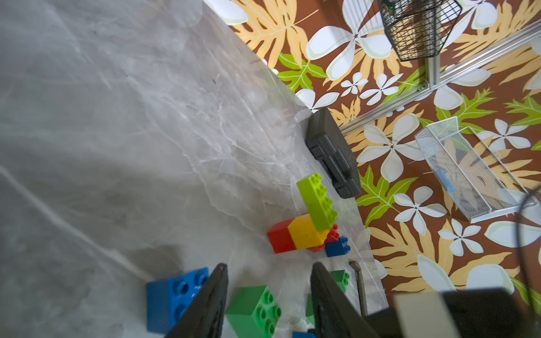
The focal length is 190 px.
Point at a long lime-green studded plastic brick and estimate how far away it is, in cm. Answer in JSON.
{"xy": [324, 215], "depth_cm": 22.9}
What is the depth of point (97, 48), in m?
0.186
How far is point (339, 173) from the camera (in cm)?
55.4
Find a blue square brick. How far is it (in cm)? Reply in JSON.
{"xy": [172, 293], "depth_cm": 12.7}
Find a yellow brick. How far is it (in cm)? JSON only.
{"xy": [307, 237], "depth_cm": 24.7}
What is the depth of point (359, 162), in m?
0.827
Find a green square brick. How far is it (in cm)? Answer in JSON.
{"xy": [254, 312], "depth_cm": 17.4}
